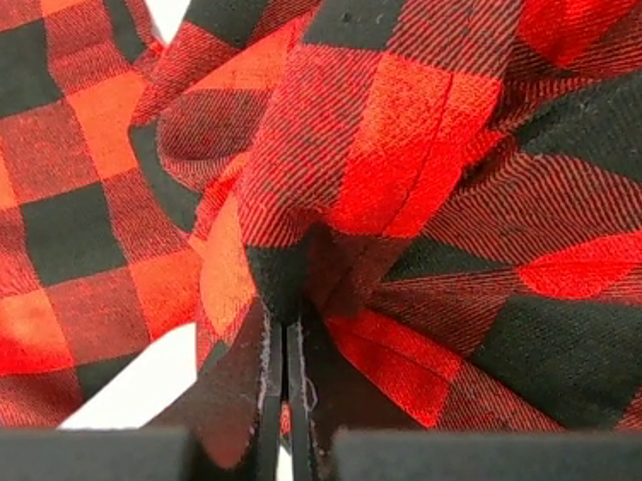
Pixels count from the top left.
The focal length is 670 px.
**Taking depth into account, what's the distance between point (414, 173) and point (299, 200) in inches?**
0.8 inches

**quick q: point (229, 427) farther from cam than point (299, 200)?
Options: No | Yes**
No

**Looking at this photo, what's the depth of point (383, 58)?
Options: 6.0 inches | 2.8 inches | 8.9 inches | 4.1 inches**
4.1 inches

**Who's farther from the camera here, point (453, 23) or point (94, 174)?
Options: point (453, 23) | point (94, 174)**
point (94, 174)

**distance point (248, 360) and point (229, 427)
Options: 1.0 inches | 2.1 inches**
1.0 inches

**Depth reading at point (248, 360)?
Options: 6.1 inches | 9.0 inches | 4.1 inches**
4.1 inches

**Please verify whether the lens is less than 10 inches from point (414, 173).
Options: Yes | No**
Yes

